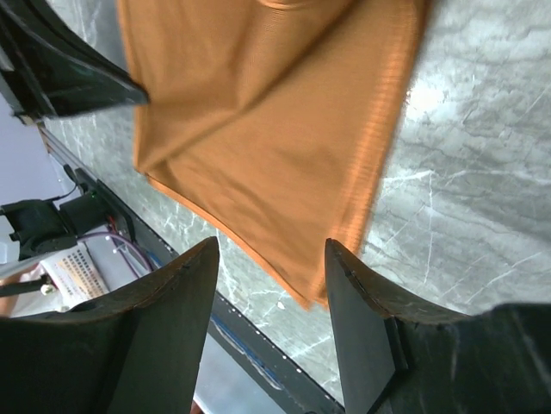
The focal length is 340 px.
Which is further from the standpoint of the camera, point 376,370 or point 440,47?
point 440,47

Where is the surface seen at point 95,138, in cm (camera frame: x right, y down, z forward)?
(-28.0, -10.0, 50.3)

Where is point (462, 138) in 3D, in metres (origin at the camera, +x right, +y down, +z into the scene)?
(0.079, -0.029, 0.146)

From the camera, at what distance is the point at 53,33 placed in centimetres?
27.2

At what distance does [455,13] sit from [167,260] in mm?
466

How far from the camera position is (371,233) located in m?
0.206

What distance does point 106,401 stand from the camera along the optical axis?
63 mm

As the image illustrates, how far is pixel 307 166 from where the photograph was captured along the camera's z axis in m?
0.216

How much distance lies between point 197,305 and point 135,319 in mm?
48

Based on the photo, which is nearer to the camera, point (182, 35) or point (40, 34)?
point (182, 35)

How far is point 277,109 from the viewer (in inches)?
8.44

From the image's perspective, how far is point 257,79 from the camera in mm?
208

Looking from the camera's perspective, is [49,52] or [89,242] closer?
[49,52]

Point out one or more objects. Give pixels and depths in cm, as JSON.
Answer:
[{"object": "napkin", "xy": [259, 129], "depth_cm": 23.4}]

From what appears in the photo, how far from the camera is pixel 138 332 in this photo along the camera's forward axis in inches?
2.71

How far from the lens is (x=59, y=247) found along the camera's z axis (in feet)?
1.768

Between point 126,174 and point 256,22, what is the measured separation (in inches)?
14.12

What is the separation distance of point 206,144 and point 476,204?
20.9 centimetres
